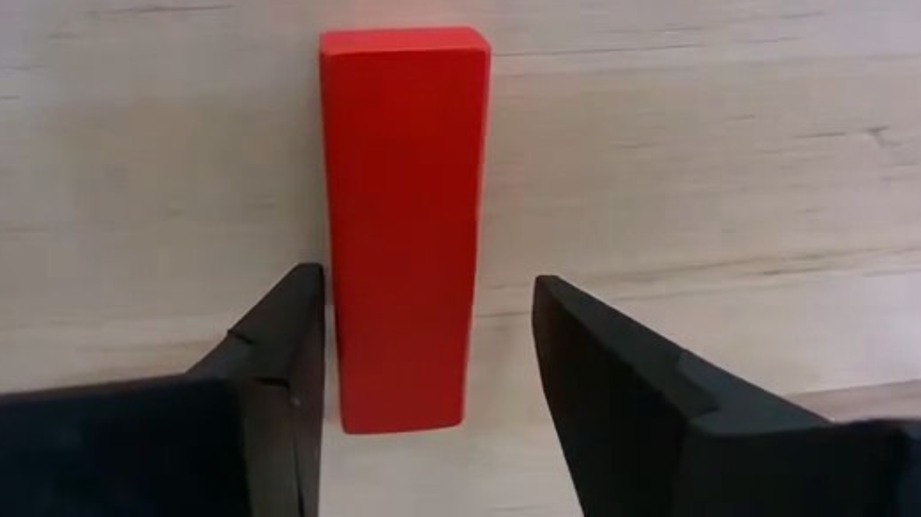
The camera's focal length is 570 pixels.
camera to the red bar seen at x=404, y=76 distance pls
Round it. That's 3 in.
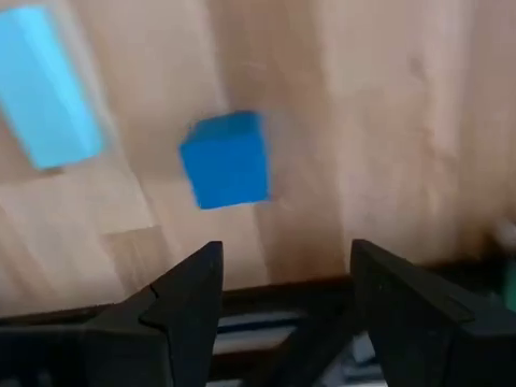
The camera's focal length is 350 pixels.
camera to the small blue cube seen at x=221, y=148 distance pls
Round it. That's 5 in.
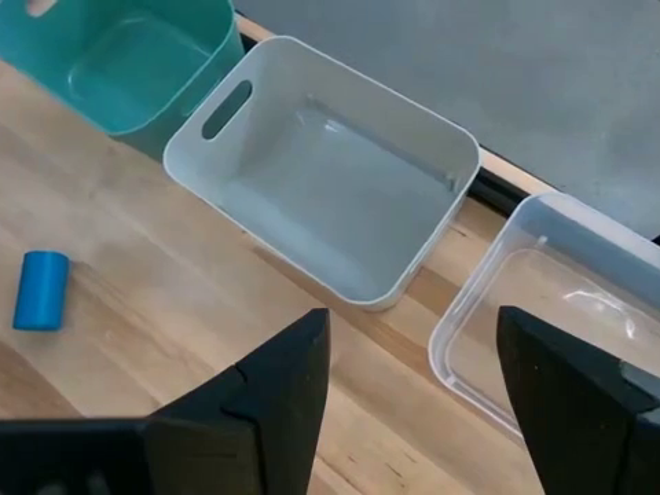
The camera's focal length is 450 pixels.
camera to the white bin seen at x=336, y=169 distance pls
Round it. That's 15 in.
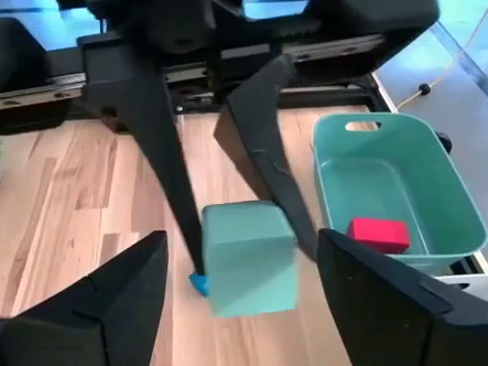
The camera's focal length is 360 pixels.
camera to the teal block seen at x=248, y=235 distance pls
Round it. That's 4 in.
